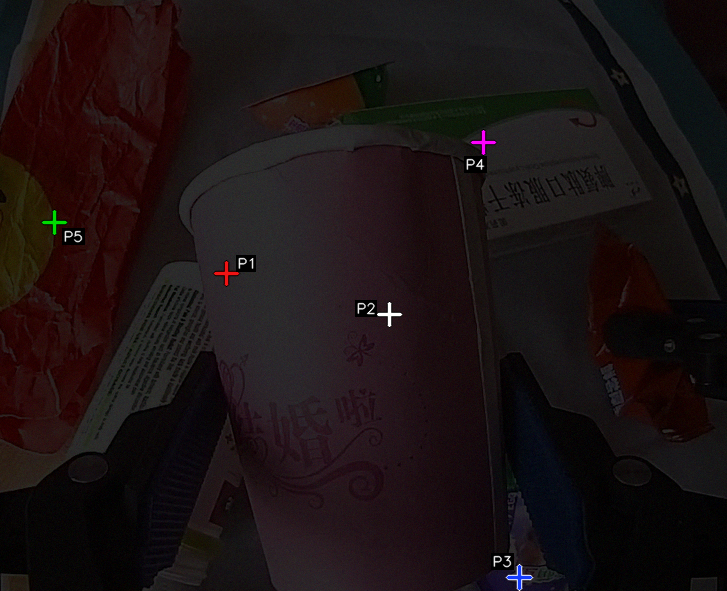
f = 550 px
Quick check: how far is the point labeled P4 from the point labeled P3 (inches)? 6.9 inches
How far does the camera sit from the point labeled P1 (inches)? 3.8 inches
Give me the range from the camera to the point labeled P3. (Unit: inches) 6.8 inches
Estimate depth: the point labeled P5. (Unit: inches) 7.6 inches
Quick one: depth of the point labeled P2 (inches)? 3.6 inches
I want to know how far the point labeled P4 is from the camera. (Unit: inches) 8.9 inches
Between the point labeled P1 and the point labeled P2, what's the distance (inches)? 1.2 inches
